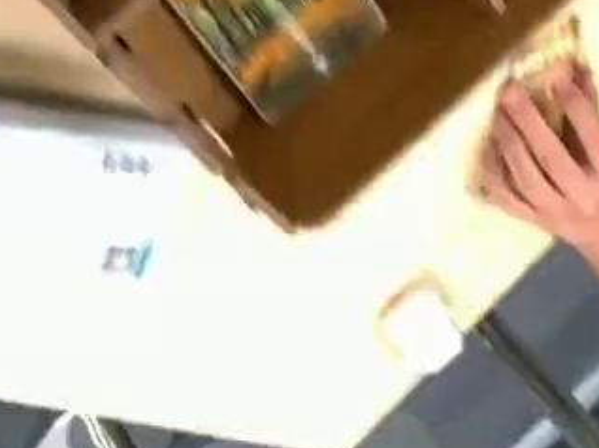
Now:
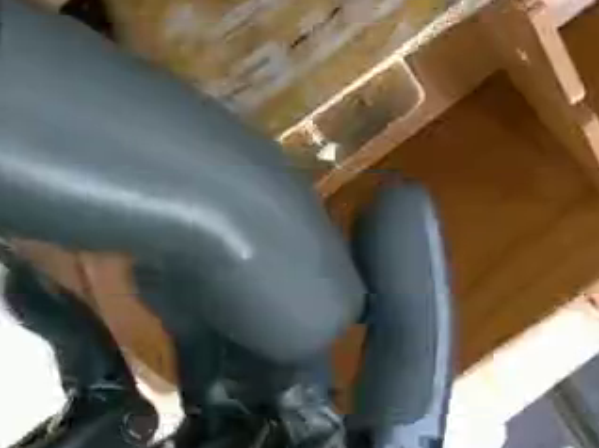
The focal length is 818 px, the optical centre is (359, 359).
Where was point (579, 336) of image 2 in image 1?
[512, 245]
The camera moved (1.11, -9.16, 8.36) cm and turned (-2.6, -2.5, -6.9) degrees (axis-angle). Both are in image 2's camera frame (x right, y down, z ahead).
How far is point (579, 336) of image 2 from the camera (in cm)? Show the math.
Match in image 1: (512, 245)
Lens distortion: small
Without the rotation = (512, 245) rotated by (2.6, 2.5, 6.9) degrees = (565, 227)
Shift in y = 227 - 336 = -109 px
Pixels from centre = 227 - 359 = -132 px
Depth = (focal length * move down - pixels from centre * move ahead) / shift = (818 * (-9.16) - (-132) * 8.36) / (-109) = (-7492.88 - (-1103.52)) / (-109) = -6389.36 / (-109) = 58.6 cm
